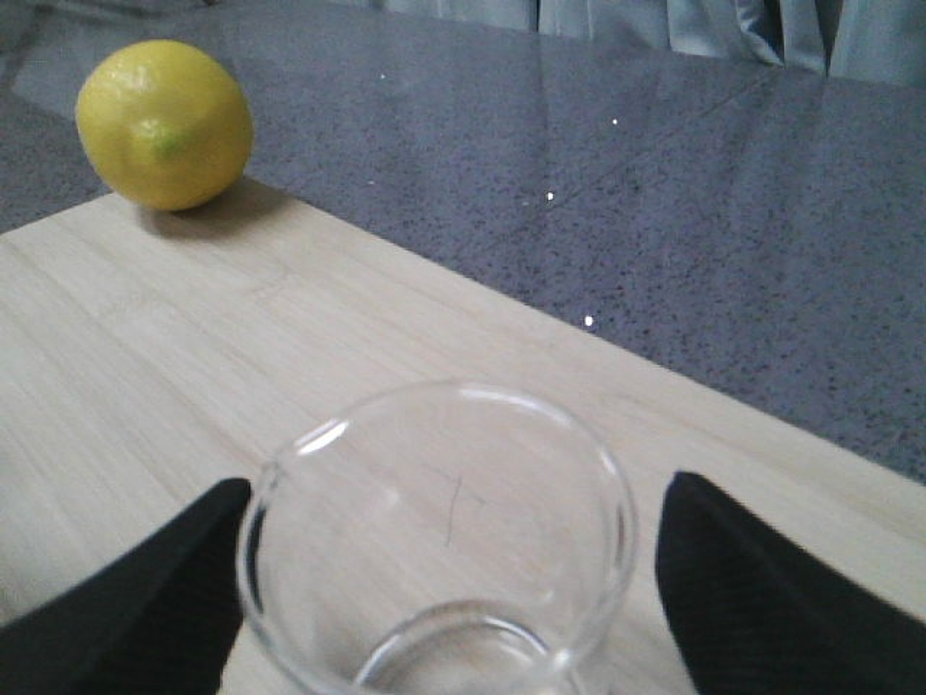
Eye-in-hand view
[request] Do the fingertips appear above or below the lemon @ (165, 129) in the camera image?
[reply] below
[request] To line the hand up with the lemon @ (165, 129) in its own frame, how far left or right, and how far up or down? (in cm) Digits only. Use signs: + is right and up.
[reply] -10.7, 4.9
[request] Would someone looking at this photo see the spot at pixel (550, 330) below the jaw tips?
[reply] no
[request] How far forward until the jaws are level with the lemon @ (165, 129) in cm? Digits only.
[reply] 17.0
